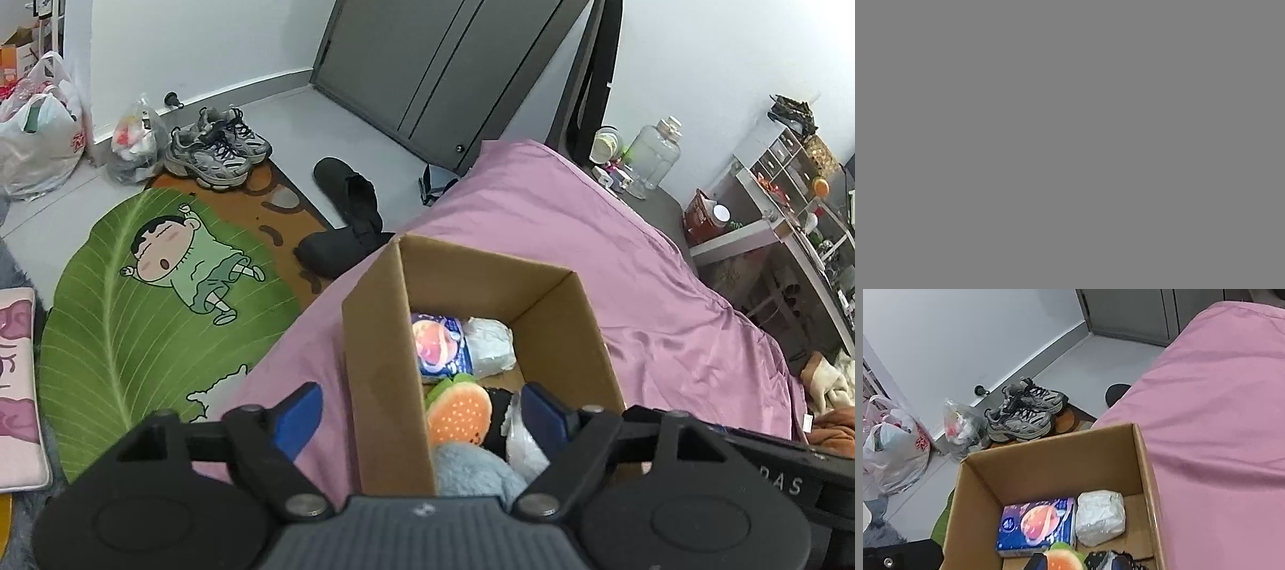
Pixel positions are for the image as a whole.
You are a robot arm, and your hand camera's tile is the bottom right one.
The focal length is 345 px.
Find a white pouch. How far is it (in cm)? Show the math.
Location: (1100, 517)
Edge pixels: (1100, 490), (1100, 544)
Size in the image = 544 - 490 = 54 px
True size ≈ 4.8 cm
Depth = focal length × true size / size in the image = 345 × 4.8 / 54 = 30.7 cm
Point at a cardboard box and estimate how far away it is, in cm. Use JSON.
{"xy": [1051, 462], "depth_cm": 29.9}
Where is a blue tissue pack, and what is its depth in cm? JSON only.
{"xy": [1034, 524], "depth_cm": 31.0}
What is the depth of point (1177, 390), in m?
0.41
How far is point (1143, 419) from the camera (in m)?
0.40
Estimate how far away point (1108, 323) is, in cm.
150.2
